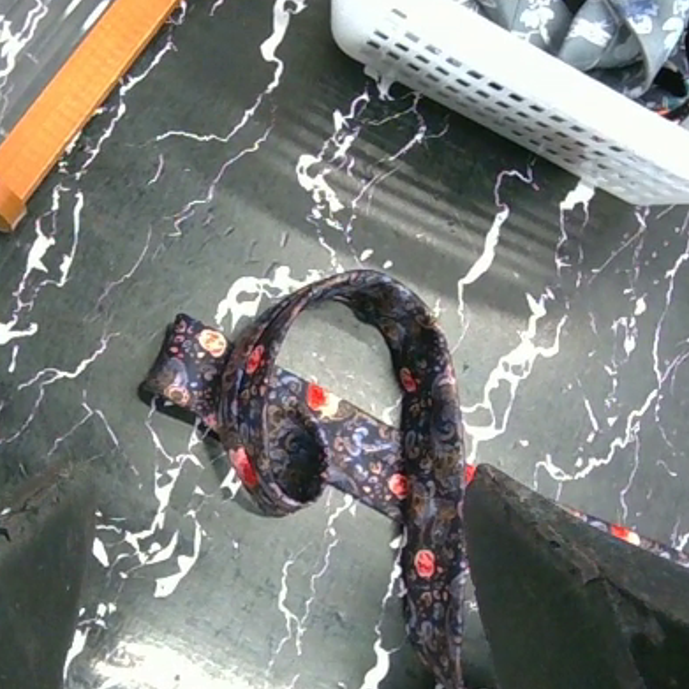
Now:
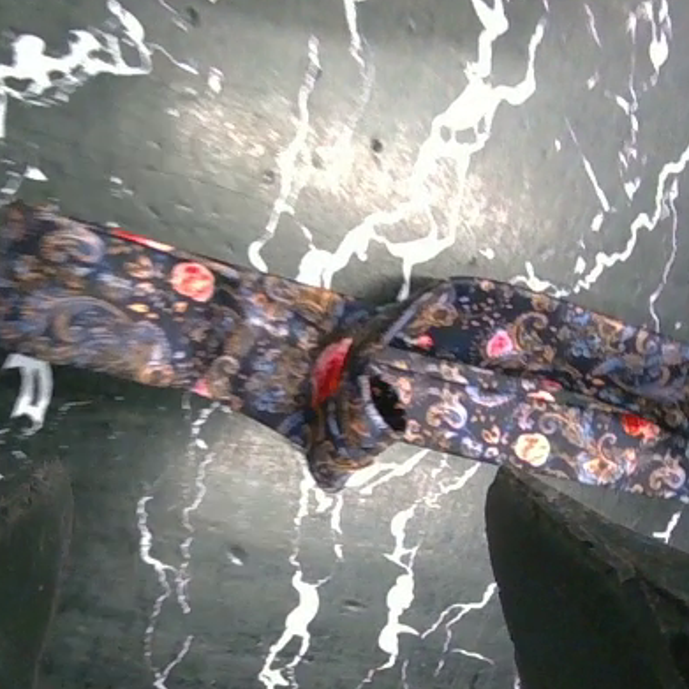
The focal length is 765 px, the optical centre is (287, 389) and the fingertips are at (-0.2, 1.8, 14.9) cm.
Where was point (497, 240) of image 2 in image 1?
[531, 436]
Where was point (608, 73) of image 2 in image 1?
[600, 350]
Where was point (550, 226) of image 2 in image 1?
[563, 434]
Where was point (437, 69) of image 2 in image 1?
[504, 329]
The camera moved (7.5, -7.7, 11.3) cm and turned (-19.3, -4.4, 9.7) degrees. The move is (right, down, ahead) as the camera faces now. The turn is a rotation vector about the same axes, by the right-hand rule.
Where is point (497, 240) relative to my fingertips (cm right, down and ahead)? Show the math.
In image 1: (531, 436)
Lens distortion: small
With the camera's turn undone = (531, 436) rotated by (19.3, 4.4, -9.7) degrees = (593, 120)
Disparity in y = 120 − 240 = -120 px
Pixels from centre = 120 − 389 = -269 px
Depth = (focal length × move down − pixels from centre × move ahead) ÷ disparity = (765 × (-7.7) − (-269) × 11.3) ÷ (-120) = (-5890.5 − (-3039.7)) ÷ (-120) = -2850.8 ÷ (-120) = 23.8 cm
Right of the camera = (x − centre x) × depth ÷ focal length = (497 − 287) × 23.8 ÷ 765 = 6.5 cm
Down from the camera = (y − centre y) × depth ÷ focal length = (240 − 389) × 23.8 ÷ 765 = -4.6 cm
Offset = (right, down, depth) − fingertips = (6.5, -4.6, 23.8) − (-0.2, 1.8, 14.9) = (6.7, -6.4, 8.9) cm
Between the fingers? no
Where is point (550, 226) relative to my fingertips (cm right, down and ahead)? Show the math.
In image 1: (563, 434)
Lens distortion: small
With the camera's turn undone = (563, 434) rotated by (19.3, 4.4, -9.7) degrees = (628, 111)
Disparity in y = 111 − 226 = -115 px
Pixels from centre = 111 − 389 = -278 px
Depth = (focal length × move down − pixels from centre × move ahead) ÷ disparity = (765 × (-7.7) − (-278) × 11.3) ÷ (-115) = (-5890.5 − (-3141.4)) ÷ (-115) = -2749.1 ÷ (-115) = 23.9 cm
Right of the camera = (x − centre x) × depth ÷ focal length = (550 − 287) × 23.9 ÷ 765 = 8.2 cm
Down from the camera = (y − centre y) × depth ÷ focal length = (226 − 389) × 23.9 ÷ 765 = -5.1 cm
Offset = (right, down, depth) − fingertips = (8.2, -5.1, 23.9) − (-0.2, 1.8, 14.9) = (8.4, -6.9, 9.0) cm
Between the fingers? no
